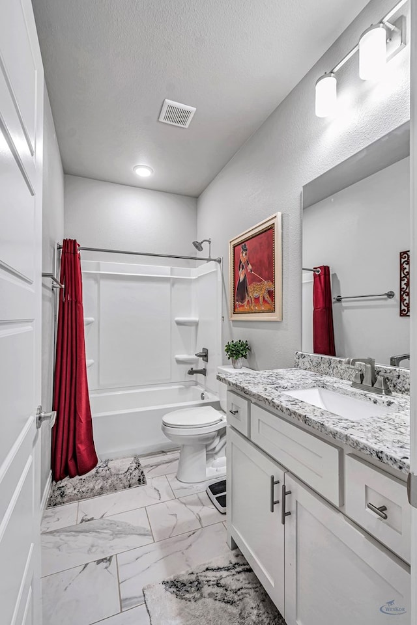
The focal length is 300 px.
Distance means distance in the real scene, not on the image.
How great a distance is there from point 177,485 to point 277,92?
271 centimetres

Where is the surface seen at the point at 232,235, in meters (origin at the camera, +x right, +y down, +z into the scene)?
(0.21, -0.68, 2.62)

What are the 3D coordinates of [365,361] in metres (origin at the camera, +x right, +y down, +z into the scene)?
(0.67, 0.21, 1.27)

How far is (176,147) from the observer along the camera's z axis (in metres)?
2.48

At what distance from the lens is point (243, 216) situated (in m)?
2.44

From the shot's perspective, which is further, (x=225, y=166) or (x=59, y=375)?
(x=225, y=166)

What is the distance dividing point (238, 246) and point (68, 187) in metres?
1.86

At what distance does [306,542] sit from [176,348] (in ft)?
8.36

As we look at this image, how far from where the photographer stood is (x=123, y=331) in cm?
317

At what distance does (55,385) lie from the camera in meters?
2.29

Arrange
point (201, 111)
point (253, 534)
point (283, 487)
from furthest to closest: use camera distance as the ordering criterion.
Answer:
point (201, 111), point (253, 534), point (283, 487)

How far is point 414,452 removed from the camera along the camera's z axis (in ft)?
1.45

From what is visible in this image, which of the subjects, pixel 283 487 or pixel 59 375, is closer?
pixel 283 487

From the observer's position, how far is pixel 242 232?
8.04 ft

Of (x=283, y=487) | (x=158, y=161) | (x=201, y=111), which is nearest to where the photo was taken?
(x=283, y=487)

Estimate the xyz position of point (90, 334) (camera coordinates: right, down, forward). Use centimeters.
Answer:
(-120, 23, 304)

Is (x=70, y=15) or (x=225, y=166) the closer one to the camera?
(x=70, y=15)

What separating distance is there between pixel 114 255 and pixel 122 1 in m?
2.09

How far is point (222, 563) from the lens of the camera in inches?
56.3

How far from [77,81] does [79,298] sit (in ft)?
4.74

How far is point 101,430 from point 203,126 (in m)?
2.53

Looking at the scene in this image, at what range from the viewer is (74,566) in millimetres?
1442

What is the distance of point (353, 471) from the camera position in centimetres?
77
